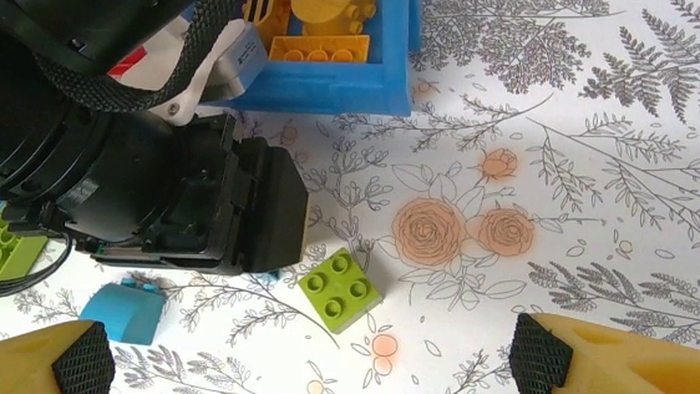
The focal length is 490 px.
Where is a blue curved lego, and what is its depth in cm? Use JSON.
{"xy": [127, 311], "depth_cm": 26.8}
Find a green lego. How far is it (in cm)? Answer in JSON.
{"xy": [340, 289], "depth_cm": 25.1}
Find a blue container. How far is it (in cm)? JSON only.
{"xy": [401, 5], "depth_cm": 22.7}
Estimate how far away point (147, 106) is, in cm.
15.2
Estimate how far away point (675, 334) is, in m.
0.223
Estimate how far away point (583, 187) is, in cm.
25.9
